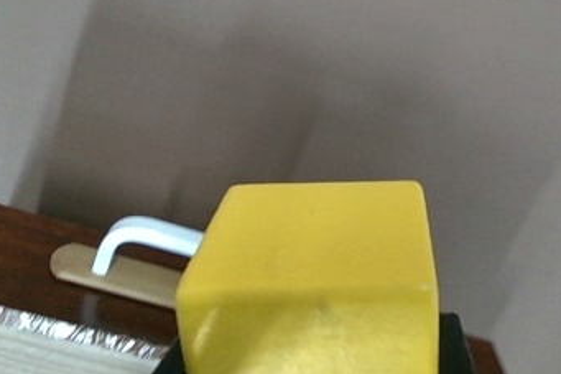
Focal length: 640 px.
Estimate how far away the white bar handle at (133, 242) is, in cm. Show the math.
Physical span ≈ 4.5 cm
Edges: (98, 250), (192, 229)
Span in pixels = sqrt((192 - 98)^2 + (250 - 229)^2) = 96 px
Distance from the camera = focal length * physical span / span in pixels = 640 * 4.5 / 96 = 30.0 cm
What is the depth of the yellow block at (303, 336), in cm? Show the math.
Physical span ≈ 4.7 cm
Edges: (182, 339), (437, 333)
Span in pixels = sqrt((437 - 182)^2 + (339 - 333)^2) = 255 px
Distance from the camera = focal length * physical span / span in pixels = 640 * 4.7 / 255 = 11.8 cm
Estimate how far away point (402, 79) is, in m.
0.448
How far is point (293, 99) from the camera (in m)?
0.447
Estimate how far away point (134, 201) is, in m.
0.463
